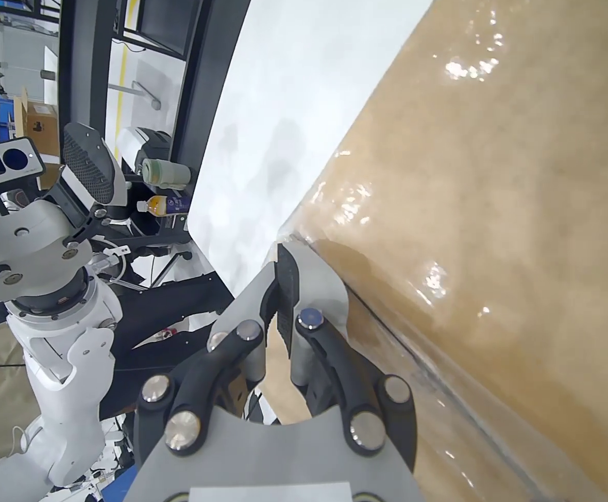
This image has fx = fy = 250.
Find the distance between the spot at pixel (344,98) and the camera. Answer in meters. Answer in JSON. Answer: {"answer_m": 0.270}
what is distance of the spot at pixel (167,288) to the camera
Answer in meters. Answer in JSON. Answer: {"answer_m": 0.806}
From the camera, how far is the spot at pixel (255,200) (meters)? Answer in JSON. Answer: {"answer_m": 0.384}
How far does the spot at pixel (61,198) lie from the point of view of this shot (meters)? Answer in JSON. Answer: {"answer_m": 0.163}
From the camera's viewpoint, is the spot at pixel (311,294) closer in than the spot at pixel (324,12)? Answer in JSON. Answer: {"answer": true}
